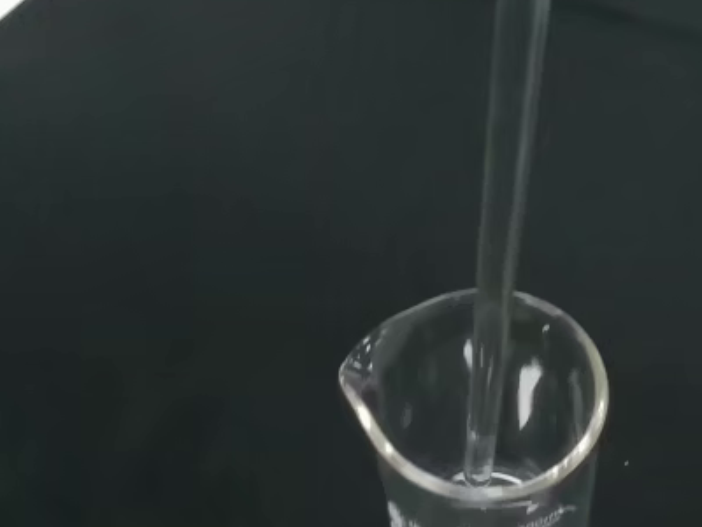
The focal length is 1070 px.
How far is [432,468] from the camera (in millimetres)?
357

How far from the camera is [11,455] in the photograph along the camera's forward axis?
0.410 meters

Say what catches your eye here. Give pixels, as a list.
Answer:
- rod (504, 206)
- beaker (483, 459)

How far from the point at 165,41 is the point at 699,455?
343mm

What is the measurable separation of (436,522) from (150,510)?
138 mm

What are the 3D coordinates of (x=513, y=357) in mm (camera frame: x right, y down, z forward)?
(49, 28, 318)

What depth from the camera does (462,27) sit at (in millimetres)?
547

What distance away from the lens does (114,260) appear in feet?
1.539

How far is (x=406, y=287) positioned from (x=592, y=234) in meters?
0.082

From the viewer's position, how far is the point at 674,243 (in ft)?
1.439

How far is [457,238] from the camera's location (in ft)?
1.493

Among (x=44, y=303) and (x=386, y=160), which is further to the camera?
(x=386, y=160)

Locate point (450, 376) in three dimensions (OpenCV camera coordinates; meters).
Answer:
(0.030, 0.035, 0.327)

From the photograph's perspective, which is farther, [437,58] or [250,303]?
[437,58]

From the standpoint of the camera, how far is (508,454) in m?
0.361

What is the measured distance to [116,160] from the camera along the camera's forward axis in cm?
51.1

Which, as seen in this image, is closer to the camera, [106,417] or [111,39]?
[106,417]

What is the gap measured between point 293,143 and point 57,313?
0.434 feet
